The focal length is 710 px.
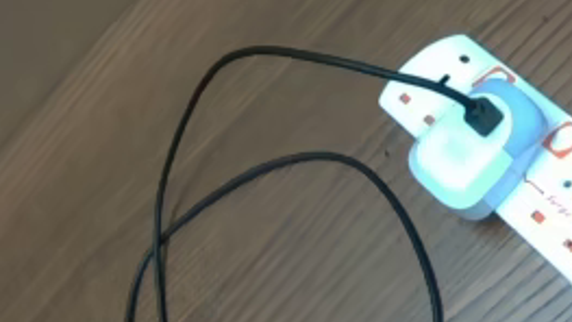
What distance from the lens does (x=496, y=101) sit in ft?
1.15

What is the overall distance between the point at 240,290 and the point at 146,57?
0.22 metres

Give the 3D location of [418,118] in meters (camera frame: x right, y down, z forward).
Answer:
(0.078, -0.024, 0.410)

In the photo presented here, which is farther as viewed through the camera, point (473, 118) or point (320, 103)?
point (320, 103)

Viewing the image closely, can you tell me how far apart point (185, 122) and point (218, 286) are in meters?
0.13

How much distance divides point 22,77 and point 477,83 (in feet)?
1.26

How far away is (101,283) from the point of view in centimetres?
52.6

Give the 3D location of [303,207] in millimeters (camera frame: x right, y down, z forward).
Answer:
(13, 31, 461)

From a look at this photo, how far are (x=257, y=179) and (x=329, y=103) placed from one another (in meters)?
0.07

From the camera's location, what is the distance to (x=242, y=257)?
47.1 centimetres

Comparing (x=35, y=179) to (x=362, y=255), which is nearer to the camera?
(x=362, y=255)

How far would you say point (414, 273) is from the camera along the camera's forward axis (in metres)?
0.41

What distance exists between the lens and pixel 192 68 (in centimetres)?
55.3

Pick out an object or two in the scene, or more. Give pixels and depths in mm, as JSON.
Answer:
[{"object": "socket", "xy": [568, 201], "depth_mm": 348}]

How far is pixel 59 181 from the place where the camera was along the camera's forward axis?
0.58 meters

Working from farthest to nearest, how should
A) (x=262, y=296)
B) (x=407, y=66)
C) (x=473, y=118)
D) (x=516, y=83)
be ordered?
(x=262, y=296) > (x=407, y=66) > (x=516, y=83) > (x=473, y=118)

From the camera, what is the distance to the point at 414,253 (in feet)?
1.35

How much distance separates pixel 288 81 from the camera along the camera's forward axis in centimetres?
50.2
